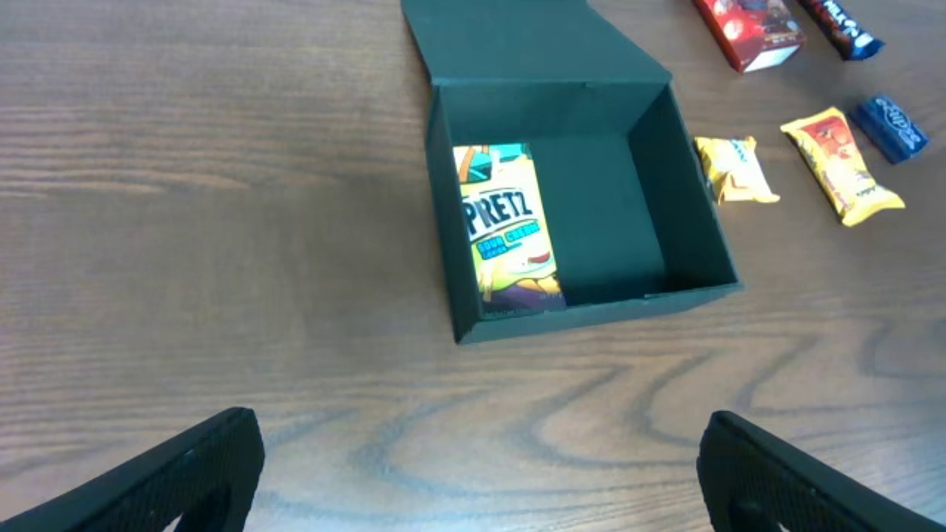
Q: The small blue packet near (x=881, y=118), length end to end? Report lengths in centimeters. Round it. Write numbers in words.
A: Eight centimetres.
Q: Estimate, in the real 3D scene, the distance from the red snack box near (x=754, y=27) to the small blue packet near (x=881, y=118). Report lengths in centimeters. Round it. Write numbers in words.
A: Seventeen centimetres.
